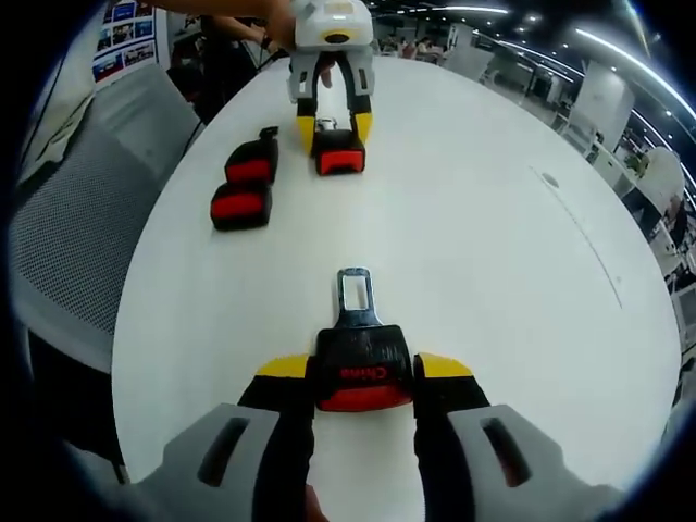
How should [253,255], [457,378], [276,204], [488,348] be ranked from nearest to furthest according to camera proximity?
1. [457,378]
2. [488,348]
3. [253,255]
4. [276,204]

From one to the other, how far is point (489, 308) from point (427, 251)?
69 mm

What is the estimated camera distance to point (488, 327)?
0.475 ft

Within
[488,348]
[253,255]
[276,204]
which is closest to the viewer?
[488,348]

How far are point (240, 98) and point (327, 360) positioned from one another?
0.620 meters

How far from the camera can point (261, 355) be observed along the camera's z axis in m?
0.125

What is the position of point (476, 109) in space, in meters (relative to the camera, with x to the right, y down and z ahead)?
(0.321, -0.396, 0.444)

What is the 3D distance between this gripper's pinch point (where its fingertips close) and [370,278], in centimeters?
5.9

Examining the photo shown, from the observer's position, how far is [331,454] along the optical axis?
94 mm

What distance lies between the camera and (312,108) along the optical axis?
0.201m

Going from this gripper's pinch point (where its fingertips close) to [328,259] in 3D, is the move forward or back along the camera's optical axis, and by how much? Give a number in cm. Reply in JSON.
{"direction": "forward", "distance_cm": 4.4}

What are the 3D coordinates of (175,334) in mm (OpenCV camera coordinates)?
(-129, 53, 123)

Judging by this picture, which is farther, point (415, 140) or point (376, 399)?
point (415, 140)

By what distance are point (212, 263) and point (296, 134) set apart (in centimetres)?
22.5

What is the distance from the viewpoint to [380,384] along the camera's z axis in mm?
97

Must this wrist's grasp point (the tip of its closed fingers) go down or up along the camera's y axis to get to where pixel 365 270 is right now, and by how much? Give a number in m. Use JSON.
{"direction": "up", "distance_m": 0.055}

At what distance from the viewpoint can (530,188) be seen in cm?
26.2

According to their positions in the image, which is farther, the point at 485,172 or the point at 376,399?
the point at 485,172

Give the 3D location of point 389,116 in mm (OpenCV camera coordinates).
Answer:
(61, -245, 335)

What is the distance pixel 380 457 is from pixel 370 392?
50 mm

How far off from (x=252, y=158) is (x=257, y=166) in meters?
0.011

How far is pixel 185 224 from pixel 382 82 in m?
0.604

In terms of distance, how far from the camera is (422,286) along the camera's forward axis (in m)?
0.162

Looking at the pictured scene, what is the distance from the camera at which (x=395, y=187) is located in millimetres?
225

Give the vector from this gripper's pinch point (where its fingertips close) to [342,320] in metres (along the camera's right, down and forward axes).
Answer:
(-0.011, -0.027, 0.007)

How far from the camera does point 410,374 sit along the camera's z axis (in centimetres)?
10.1

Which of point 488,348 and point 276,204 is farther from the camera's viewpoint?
point 276,204
